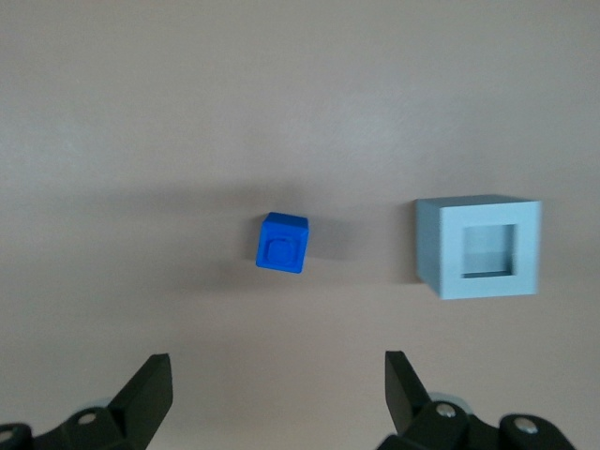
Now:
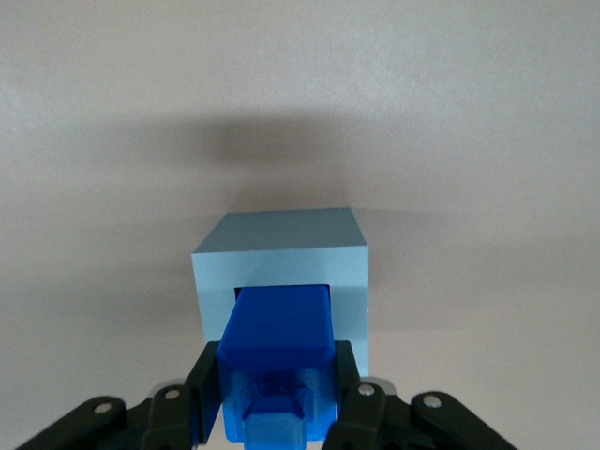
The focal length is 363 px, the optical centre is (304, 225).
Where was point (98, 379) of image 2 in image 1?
[315, 318]
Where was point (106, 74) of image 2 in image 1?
[356, 112]
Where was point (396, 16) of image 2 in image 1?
[529, 82]
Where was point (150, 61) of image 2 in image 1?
[384, 105]
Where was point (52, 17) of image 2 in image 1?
[330, 80]
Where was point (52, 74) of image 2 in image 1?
[323, 112]
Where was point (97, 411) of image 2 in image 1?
on the gripper
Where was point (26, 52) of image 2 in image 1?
[310, 99]
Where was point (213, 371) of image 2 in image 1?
on the gripper
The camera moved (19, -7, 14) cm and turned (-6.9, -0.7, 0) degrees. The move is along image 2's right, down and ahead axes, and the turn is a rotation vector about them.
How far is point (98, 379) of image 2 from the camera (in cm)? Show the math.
Same point in image 1: (315, 318)
Lens distortion: small
Corrected for the turn = (315, 318) rotated by (6.9, 0.7, 0) degrees = (319, 273)
Parallax in x = 319 - 98 = 221 px
Pixels from centre = 319 - 304 = 15 px
Depth = (focal length · move right - pixels from centre · move ahead) / parallax = (363 · 19 - 15 · 14) / 221 = (6897 - 210) / 221 = 6687 / 221 = 30.3 cm
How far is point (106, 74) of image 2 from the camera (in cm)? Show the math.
Same point in image 1: (356, 112)
Lens distortion: small
Corrected for the turn = (356, 112) rotated by (6.9, 0.7, 0) degrees = (363, 62)
Parallax in x = 363 - 106 = 257 px
Pixels from centre = 363 - 304 = 59 px
Depth = (focal length · move right - pixels from centre · move ahead) / parallax = (363 · 19 - 59 · 14) / 257 = (6897 - 826) / 257 = 6071 / 257 = 23.6 cm
